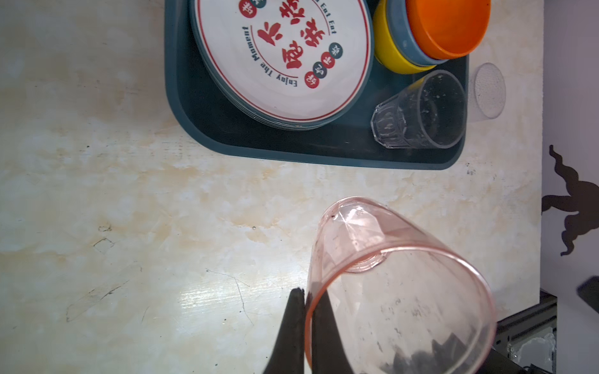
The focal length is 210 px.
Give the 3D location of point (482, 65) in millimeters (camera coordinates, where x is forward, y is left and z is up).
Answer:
(282, -251, 156)

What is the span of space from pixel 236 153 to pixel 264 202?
0.311 feet

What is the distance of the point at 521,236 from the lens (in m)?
0.47

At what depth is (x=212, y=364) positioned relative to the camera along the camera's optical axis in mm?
256

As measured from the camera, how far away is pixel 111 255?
0.22 metres

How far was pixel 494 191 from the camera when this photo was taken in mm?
429

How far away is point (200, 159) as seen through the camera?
240mm

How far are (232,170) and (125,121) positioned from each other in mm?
110

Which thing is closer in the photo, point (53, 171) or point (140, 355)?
point (53, 171)

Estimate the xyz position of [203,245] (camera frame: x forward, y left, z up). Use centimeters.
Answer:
(24.6, 10.7, -6.0)

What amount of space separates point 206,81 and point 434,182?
37.8 cm

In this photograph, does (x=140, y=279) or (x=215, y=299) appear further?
(x=215, y=299)

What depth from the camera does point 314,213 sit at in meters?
0.29

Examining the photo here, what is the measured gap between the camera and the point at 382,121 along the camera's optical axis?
289 mm

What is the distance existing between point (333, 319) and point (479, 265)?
1.643 ft

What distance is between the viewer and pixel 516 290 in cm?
47.2

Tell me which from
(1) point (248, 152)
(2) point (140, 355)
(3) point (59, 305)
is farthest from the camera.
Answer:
(2) point (140, 355)
